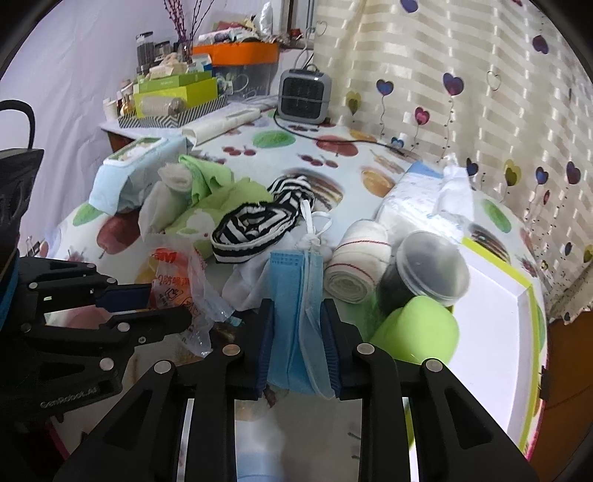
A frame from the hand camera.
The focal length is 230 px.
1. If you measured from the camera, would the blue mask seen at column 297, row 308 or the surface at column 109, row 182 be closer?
blue mask seen at column 297, row 308
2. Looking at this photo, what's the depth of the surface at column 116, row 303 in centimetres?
11.1
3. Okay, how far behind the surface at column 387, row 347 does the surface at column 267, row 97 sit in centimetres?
55.0
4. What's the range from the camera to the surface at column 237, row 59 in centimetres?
49.1
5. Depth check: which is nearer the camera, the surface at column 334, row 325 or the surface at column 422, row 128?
surface at column 334, row 325
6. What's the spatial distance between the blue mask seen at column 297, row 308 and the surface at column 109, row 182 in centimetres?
28.2
